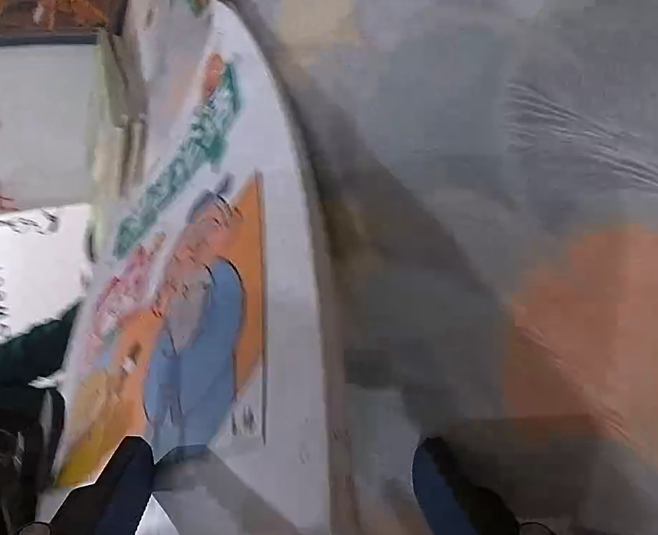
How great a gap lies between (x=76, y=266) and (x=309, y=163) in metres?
1.886

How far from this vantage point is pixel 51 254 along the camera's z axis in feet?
5.472

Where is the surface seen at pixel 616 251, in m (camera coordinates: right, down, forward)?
(0.054, -0.005, 0.070)

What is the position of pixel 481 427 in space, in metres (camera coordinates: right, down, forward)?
(0.038, 0.038, 0.099)

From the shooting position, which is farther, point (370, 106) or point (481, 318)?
point (370, 106)

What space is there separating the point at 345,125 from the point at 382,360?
0.233 feet

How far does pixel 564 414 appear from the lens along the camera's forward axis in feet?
0.265

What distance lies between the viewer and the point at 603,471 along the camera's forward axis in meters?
0.072

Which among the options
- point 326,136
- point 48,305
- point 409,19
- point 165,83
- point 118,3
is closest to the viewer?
point 409,19

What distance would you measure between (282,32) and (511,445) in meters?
0.154

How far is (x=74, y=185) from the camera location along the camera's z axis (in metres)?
0.594

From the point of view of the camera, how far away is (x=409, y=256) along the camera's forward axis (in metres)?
0.116

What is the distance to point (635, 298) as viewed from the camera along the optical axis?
6.8cm

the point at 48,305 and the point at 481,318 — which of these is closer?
the point at 481,318

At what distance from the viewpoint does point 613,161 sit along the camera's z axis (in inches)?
2.71

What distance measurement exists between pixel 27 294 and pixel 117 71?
5.268ft

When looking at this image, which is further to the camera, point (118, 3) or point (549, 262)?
point (118, 3)

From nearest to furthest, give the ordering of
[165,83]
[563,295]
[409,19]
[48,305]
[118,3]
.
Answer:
[563,295]
[409,19]
[165,83]
[118,3]
[48,305]

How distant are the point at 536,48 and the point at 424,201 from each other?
1.90 inches

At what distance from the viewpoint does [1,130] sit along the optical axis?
454mm

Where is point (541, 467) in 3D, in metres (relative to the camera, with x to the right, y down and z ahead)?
(0.050, 0.043, 0.085)

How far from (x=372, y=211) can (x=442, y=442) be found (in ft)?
0.216

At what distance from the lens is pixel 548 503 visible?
8.2cm
